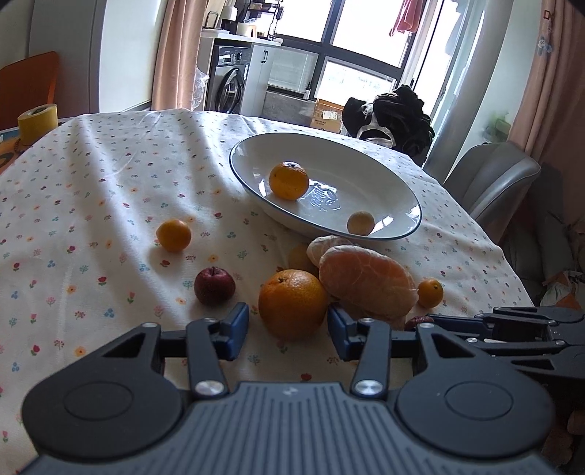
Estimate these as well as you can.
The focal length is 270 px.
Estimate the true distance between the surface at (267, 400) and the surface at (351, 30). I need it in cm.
293.6
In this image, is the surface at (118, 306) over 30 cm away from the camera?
Nope.
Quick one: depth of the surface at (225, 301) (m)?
0.169
